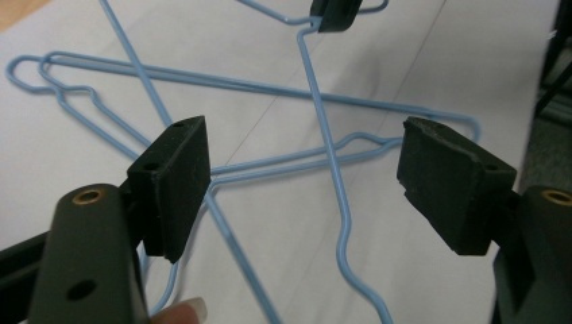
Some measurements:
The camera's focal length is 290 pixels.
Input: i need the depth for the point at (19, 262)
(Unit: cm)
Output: Estimated at 6.4 cm.
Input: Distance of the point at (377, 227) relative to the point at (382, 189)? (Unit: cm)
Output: ~2.9 cm
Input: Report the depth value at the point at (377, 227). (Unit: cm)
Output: About 20.4 cm.
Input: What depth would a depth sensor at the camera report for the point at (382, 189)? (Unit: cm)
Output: The depth is 21.7 cm.
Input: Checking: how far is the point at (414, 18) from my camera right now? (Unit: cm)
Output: Its depth is about 31.0 cm.
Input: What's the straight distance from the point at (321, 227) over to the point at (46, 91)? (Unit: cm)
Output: 27.8 cm or so.
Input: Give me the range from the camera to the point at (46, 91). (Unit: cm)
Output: I'd say 26.8 cm.
